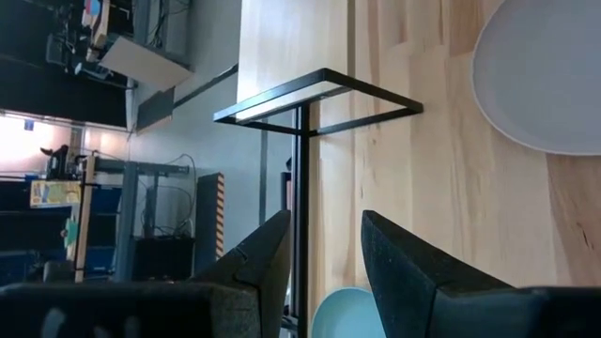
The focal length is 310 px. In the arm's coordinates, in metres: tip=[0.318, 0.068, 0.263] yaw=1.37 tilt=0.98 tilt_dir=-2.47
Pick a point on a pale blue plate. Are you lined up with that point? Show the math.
Pale blue plate: at (347, 317)
Where the gripper would land if lowered straight down: (533, 231)
Gap right in the picture ≈ -0.234 m
Gap up in the picture ≈ -0.115 m
Picture right, in the arm's axes = (cos(yaw), sin(yaw)) = (cos(1.37), sin(1.37)) = (0.199, 0.980)
Picture up, in the arm's axes = (-sin(yaw), cos(yaw)) = (-0.980, 0.199)
Move = gap right × picture right + gap up × picture up = -0.234 × (0.199, 0.980) + (-0.115) × (-0.980, 0.199) = (0.066, -0.252) m
Goal = tip + move = (0.318, 0.068) + (0.066, -0.252) = (0.384, -0.184) m
Distance to move = √(0.066² + (-0.252)²) = 0.260 m
Lined up (within 0.02 m)? 0.260 ≥ 0.02, so no
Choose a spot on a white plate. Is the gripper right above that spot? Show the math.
White plate: at (537, 55)
Where the gripper would land if lowered straight down: (533, 231)
Gap right in the picture ≈ 0.029 m
Gap up in the picture ≈ 0.167 m
Picture right, in the arm's axes = (cos(yaw), sin(yaw)) = (cos(1.37), sin(1.37)) = (0.199, 0.980)
Picture up, in the arm's axes = (-sin(yaw), cos(yaw)) = (-0.980, 0.199)
Move = gap right × picture right + gap up × picture up = 0.029 × (0.199, 0.980) + 0.167 × (-0.980, 0.199) = (-0.158, 0.062) m
Goal = tip + move = (0.318, 0.068) + (-0.158, 0.062) = (0.160, 0.130) m
Distance to move = √((-0.158)² + 0.062²) = 0.170 m
Lined up (within 0.02 m)? 0.170 ≥ 0.02, so no
